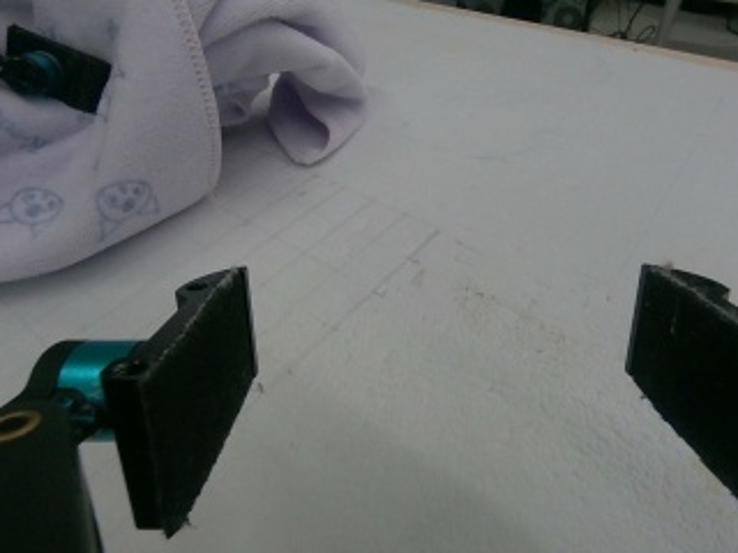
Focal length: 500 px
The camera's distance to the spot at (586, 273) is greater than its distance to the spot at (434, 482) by 5.7 cm.
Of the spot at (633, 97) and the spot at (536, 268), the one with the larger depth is the spot at (633, 97).
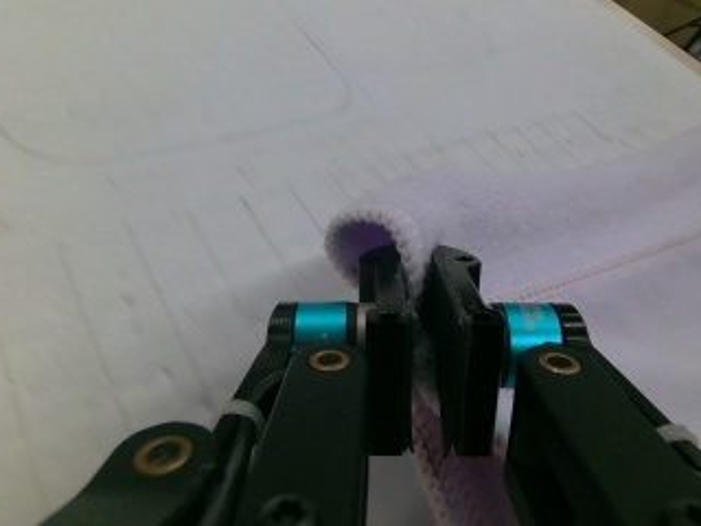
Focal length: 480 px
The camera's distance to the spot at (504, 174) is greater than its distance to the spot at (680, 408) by 5.9 cm.
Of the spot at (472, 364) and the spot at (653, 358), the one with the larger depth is the spot at (653, 358).
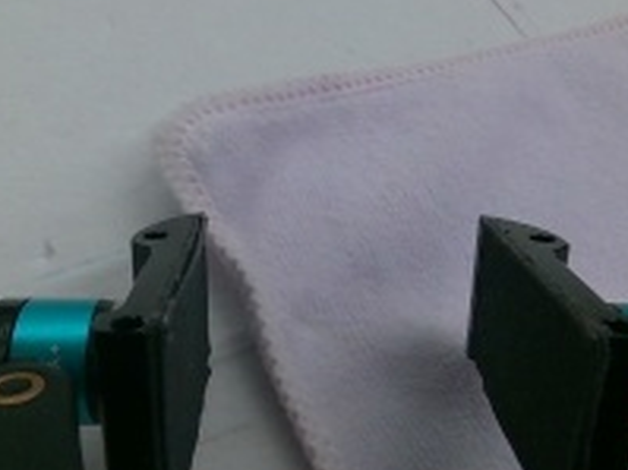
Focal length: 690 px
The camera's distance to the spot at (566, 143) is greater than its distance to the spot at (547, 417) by 7.9 cm.
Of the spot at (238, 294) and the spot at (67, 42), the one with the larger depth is the spot at (67, 42).
